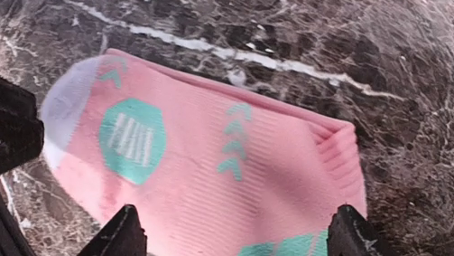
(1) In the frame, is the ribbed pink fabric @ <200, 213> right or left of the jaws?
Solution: left
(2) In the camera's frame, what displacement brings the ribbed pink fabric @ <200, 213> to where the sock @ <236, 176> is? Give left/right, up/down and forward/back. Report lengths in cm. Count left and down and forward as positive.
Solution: (-1.6, -1.8, -0.2)
